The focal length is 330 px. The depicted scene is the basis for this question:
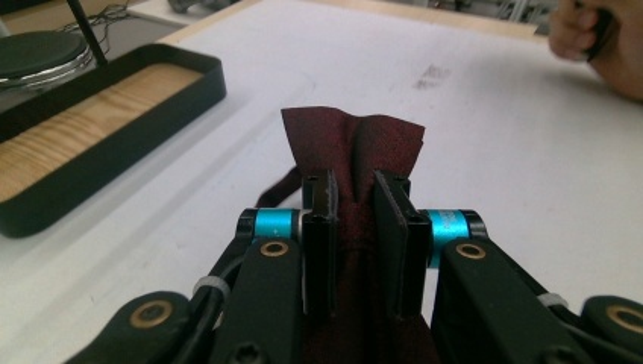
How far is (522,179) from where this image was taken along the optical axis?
228 mm

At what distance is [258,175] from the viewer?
9.19 inches

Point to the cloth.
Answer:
[352,140]

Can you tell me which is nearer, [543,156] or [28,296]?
[28,296]

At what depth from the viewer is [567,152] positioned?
0.25 meters

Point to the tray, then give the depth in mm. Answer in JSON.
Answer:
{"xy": [114, 155], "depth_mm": 226}

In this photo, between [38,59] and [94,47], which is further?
[38,59]

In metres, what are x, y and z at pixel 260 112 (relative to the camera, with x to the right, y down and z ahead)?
(-0.054, -0.060, 0.287)

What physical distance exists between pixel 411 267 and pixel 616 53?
1.082ft

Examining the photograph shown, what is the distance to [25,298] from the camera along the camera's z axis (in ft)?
0.57

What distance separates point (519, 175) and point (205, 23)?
0.42 metres

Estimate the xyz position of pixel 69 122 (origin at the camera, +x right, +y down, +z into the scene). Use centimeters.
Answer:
(-20.5, -4.9, 26.5)

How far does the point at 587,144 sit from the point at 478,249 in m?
0.26

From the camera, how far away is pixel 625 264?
18.2 centimetres

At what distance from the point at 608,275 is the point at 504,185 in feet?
0.24

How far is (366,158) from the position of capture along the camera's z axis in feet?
0.41

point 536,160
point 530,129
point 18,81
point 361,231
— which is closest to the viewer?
point 361,231

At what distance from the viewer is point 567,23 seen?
277 millimetres

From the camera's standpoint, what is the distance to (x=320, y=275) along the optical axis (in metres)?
0.08
